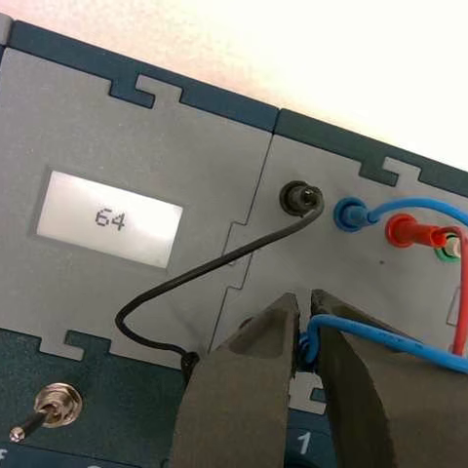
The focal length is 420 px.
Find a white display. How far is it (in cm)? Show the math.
Position in the image: (97, 216)
Opposite edges: (44, 202), (174, 237)
Size in the image = sqrt((174 - 44)**2 + (237 - 202)**2) = 135 px
Physical size ~ 4.9 cm
Depth = focal length * physical size / size in the image = 420 * 4.9 / 135 = 15.2 cm
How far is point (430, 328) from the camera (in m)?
0.178
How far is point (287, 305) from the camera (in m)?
0.122
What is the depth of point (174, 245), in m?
0.161
